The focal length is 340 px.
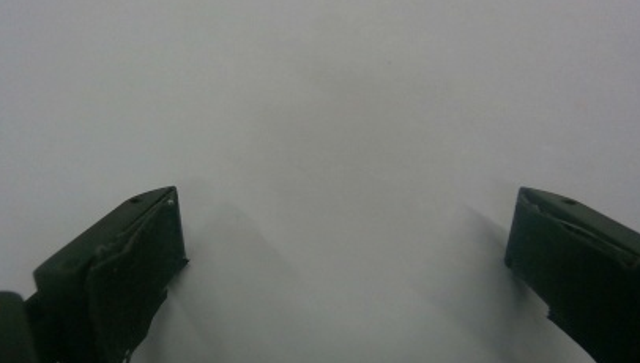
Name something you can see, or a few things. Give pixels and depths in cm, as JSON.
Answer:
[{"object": "mat", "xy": [312, 109], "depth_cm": 13.0}]

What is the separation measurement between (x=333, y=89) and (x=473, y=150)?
0.188 feet

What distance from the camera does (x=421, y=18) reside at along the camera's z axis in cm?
15.0

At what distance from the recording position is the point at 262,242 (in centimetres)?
11.0

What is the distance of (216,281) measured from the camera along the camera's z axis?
105 mm

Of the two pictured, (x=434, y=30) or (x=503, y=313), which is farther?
(x=434, y=30)

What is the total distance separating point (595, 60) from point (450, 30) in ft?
0.193

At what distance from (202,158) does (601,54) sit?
16.5 cm

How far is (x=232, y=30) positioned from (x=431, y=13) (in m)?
0.087

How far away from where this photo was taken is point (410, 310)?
104 millimetres

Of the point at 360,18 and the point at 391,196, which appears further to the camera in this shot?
the point at 360,18

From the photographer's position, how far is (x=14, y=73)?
13.3 cm

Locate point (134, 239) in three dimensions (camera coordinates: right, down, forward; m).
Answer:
(-0.036, 0.011, 0.066)

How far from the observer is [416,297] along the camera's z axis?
0.106 meters

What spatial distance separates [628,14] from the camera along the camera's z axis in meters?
0.152

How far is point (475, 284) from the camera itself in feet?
0.355

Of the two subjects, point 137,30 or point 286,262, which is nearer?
point 286,262

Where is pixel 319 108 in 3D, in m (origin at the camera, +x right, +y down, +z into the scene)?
(0.000, -0.028, 0.130)
